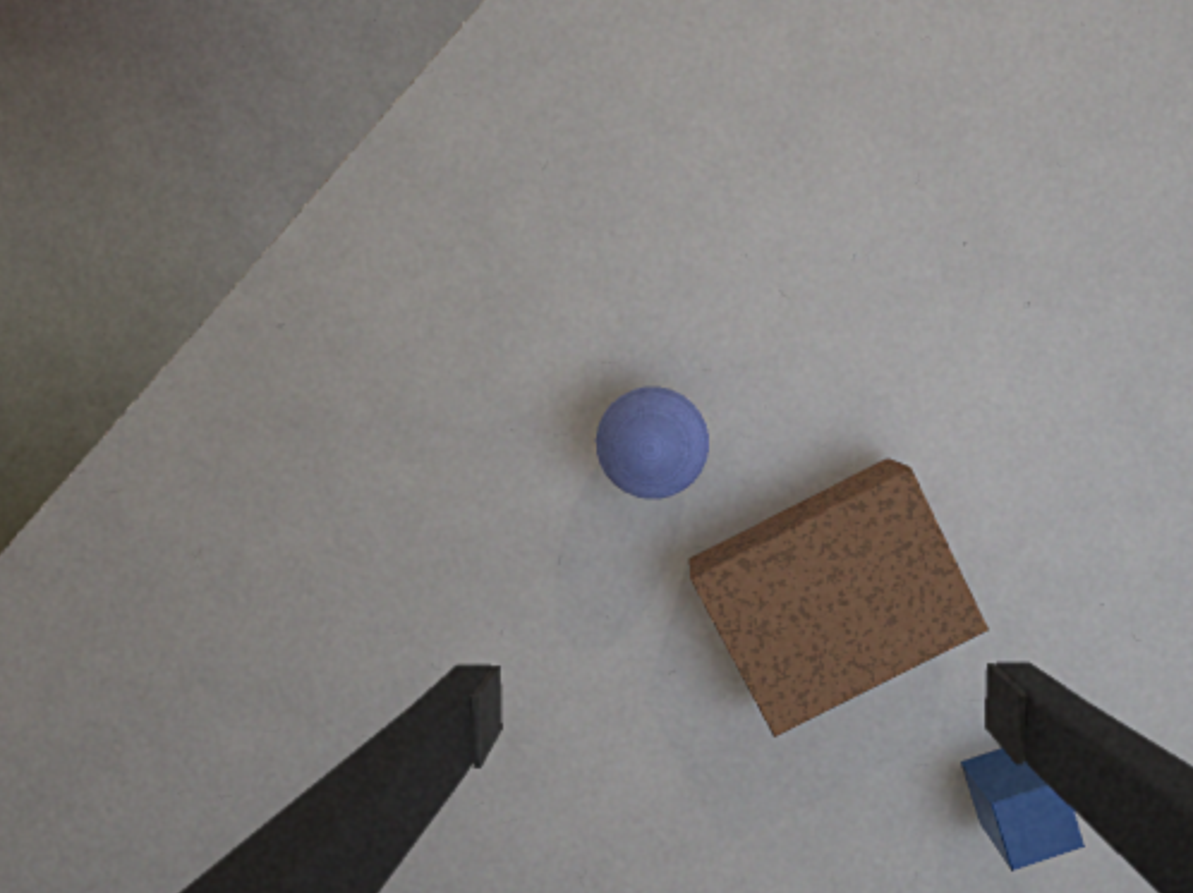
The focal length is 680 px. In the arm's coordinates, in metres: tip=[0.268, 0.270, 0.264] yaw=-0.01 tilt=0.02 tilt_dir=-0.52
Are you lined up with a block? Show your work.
Block: at (1019, 810)
Spot straight below the gripper: (706, 504)
Offset right in the image ≈ 0.149 m
Offset up in the image ≈ -0.142 m
Image right, in the arm's axes = (cos(yaw), sin(yaw)) = (cos(-0.01), sin(-0.01)) = (1.000, -0.010)
Image up, in the arm's axes = (-sin(yaw), cos(yaw)) = (0.010, 1.000)
Move = offset right × image right + offset up × image up = 0.149 × (1.000, -0.010) + (-0.142) × (0.010, 1.000) = (0.148, -0.143) m
Goal = tip + move = (0.268, 0.270) + (0.148, -0.143) = (0.416, 0.127) m
Distance to move = √(0.148² + (-0.143)²) = 0.206 m
Lined up (within 0.02 m)? 0.206 ≥ 0.02, so no
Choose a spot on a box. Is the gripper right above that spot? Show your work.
Box: at (837, 594)
Spot straight below the gripper: (706, 504)
Offset right in the image ≈ 0.059 m
Offset up in the image ≈ -0.035 m
Image right, in the arm's axes = (cos(yaw), sin(yaw)) = (cos(-0.01), sin(-0.01)) = (1.000, -0.010)
Image up, in the arm's axes = (-sin(yaw), cos(yaw)) = (0.010, 1.000)
Move = offset right × image right + offset up × image up = 0.059 × (1.000, -0.010) + (-0.035) × (0.010, 1.000) = (0.059, -0.036) m
Goal = tip + move = (0.268, 0.270) + (0.059, -0.036) = (0.327, 0.234) m
Distance to move = √(0.059² + (-0.036)²) = 0.069 m
Lined up (within 0.02 m)? 0.069 ≥ 0.02, so no
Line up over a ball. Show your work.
Ball: at (652, 444)
Spot straight below the gripper: (706, 504)
Offset right in the image ≈ -0.025 m
Offset up in the image ≈ 0.036 m
Image right, in the arm's axes = (cos(yaw), sin(yaw)) = (cos(-0.01), sin(-0.01)) = (1.000, -0.010)
Image up, in the arm's axes = (-sin(yaw), cos(yaw)) = (0.010, 1.000)
Move = offset right × image right + offset up × image up = -0.025 × (1.000, -0.010) + 0.036 × (0.010, 1.000) = (-0.025, 0.036) m
Goal = tip + move = (0.268, 0.270) + (-0.025, 0.036) = (0.243, 0.306) m
Distance to move = √((-0.025)² + 0.036²) = 0.044 m
Lined up to begin with (within 0.02 m)? 0.044 ≥ 0.02, so no
